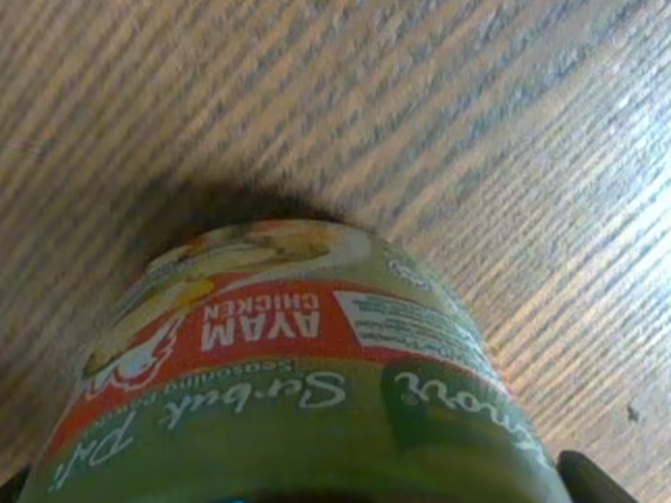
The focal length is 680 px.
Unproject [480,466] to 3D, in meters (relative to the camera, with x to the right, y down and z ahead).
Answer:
(0.013, 0.019, 0.061)

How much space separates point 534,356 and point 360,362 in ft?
0.209

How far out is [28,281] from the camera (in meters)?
0.120

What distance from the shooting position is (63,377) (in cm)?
12.5

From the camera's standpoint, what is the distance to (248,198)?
0.115 meters

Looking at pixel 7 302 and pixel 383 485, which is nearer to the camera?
pixel 383 485

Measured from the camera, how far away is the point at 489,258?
11.8cm

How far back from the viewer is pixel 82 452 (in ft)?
0.214

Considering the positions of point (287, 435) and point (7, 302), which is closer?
point (287, 435)

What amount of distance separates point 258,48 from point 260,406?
0.065 metres

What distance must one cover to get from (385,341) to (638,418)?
0.077 metres

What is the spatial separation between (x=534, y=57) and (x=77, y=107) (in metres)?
0.075

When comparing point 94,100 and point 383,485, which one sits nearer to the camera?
point 383,485

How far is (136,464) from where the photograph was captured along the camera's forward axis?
0.060 meters

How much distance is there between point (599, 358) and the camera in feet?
0.406

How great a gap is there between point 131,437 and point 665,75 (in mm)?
96

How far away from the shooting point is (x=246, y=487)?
5.5 centimetres

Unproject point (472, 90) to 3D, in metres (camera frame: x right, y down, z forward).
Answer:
(0.022, -0.026, 0.110)

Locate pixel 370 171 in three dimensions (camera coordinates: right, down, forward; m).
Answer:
(0.006, -0.013, 0.114)

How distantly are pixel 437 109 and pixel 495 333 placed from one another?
0.136 ft

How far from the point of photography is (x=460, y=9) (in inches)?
4.17
